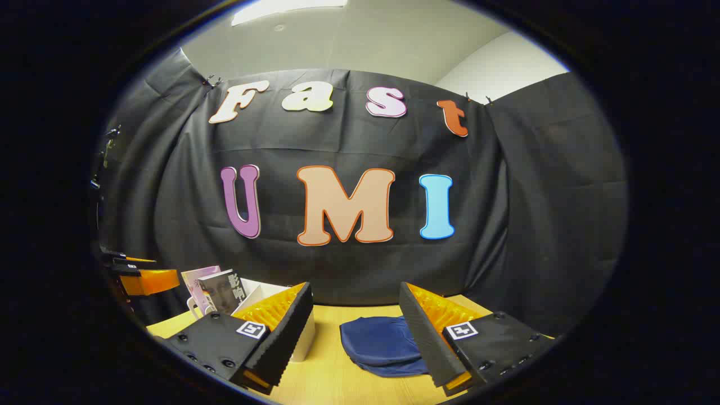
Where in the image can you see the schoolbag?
[382, 344]

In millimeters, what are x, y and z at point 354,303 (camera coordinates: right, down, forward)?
(-26, 426, 613)

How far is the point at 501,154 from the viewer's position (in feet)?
2.57

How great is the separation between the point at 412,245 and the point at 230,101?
1118 millimetres

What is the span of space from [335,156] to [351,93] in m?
0.36

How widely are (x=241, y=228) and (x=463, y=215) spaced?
89.7 centimetres

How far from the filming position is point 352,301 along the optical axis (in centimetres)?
61.3

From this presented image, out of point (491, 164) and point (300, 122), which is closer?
point (300, 122)

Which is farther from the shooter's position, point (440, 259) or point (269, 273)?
point (440, 259)

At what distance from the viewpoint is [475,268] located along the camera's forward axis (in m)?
0.69

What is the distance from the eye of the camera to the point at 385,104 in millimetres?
648

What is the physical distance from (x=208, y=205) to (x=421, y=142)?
91.2 centimetres

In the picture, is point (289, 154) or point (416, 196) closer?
point (289, 154)

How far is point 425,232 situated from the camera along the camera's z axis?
2.166ft

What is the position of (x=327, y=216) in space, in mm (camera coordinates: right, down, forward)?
(-112, 32, 588)

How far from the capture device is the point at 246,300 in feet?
1.03

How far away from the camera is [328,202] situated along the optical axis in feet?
1.91

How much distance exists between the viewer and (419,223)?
660 millimetres
